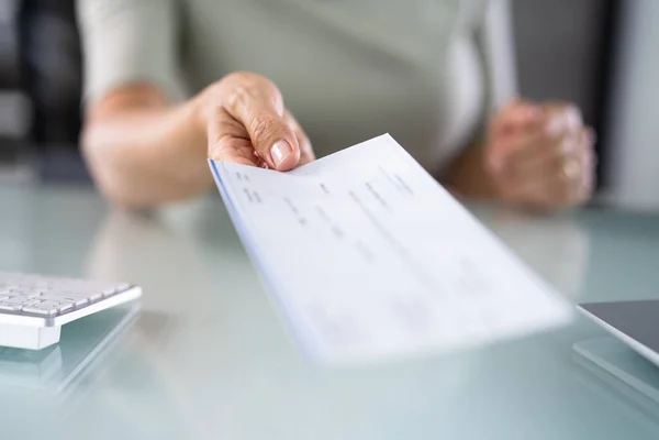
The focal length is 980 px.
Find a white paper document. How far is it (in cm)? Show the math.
Pixel: (379, 256)
Opposite edges: (218, 184), (563, 322)
Span in pixels = √((563 − 218)² + (322 − 184)²) = 372 px
Physical span ≈ 13.0 cm
Depth = focal length × physical span / span in pixels = 980 × 13.0 / 372 = 34.2 cm
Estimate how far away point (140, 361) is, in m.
0.39
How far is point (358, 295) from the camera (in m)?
0.33
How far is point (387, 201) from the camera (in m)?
0.37
